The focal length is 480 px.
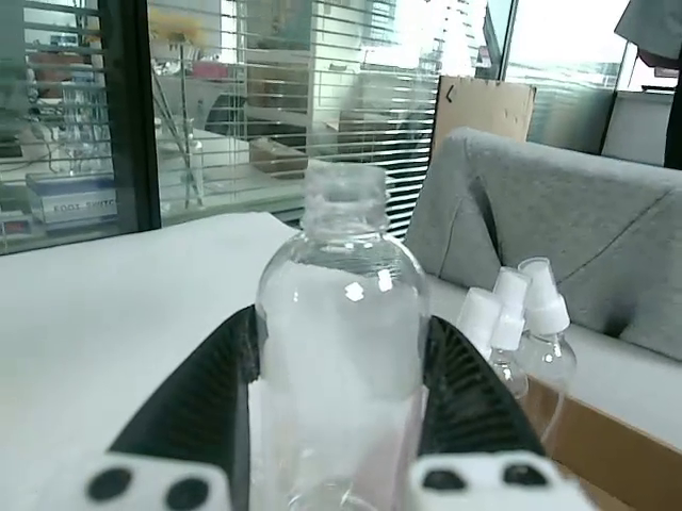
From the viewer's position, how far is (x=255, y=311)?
5.10 inches

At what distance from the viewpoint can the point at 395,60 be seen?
102.2cm

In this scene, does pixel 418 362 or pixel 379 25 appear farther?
pixel 379 25

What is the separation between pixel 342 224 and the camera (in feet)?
0.389

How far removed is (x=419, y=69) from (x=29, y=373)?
0.960m

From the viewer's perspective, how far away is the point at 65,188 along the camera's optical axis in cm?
63.0

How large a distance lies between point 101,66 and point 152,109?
0.247ft

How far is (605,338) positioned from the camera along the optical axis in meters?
0.510

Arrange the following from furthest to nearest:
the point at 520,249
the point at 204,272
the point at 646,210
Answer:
the point at 204,272, the point at 520,249, the point at 646,210

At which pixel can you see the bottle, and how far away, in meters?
(341, 341), 0.120 meters

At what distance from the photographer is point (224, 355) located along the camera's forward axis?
110 millimetres

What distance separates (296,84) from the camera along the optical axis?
2.817 feet

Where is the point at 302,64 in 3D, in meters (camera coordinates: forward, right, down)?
(0.854, -0.089, -0.340)

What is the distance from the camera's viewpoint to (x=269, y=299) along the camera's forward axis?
4.88 inches

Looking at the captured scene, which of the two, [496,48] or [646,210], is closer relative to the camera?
[646,210]

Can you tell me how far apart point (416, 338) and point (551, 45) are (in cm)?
156.9

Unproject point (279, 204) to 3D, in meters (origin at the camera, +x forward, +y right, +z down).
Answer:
(0.911, -0.137, -0.097)

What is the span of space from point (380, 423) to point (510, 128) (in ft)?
3.772
